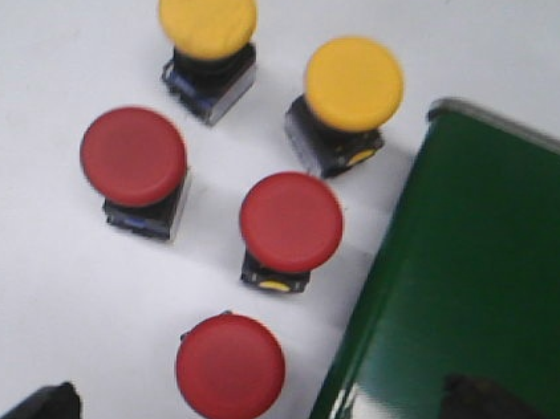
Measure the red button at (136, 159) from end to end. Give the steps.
Real span ≈ 3.8 cm
Edges: (96, 119), (171, 193)
Span in the image = √((171 − 96)² + (193 − 119)²) = 105 px
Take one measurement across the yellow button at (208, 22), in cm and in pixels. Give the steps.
Real span ≈ 3.6 cm
Edges: (161, 22), (255, 22)
Span in the image = 255 − 161 = 94 px
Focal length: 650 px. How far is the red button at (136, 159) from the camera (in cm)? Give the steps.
Distance = focal length × real span / span in the image = 650 × 3.8 / 105 = 23.5 cm
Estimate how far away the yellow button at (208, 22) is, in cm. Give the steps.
Distance = focal length × real span / span in the image = 650 × 3.6 / 94 = 24.9 cm
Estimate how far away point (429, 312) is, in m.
0.240
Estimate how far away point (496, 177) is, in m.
0.250
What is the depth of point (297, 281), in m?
0.269
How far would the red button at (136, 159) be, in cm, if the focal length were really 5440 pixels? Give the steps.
Distance = focal length × real span / span in the image = 5440 × 3.8 / 105 = 196.9 cm
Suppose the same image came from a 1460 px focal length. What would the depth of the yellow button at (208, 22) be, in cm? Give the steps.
Distance = focal length × real span / span in the image = 1460 × 3.6 / 94 = 55.9 cm
